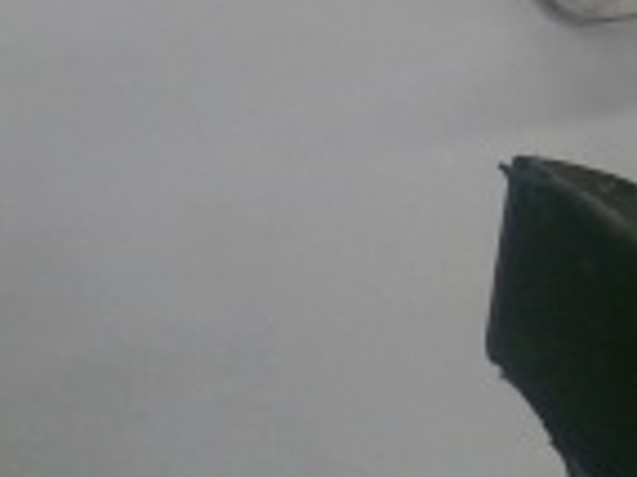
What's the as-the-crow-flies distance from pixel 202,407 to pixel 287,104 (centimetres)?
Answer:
6.8
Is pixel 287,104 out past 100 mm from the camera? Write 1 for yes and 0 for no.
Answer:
1
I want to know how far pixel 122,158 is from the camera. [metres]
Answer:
0.172
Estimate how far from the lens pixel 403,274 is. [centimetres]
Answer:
17.9
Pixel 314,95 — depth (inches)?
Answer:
7.7
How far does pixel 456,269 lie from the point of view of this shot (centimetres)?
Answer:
18.4
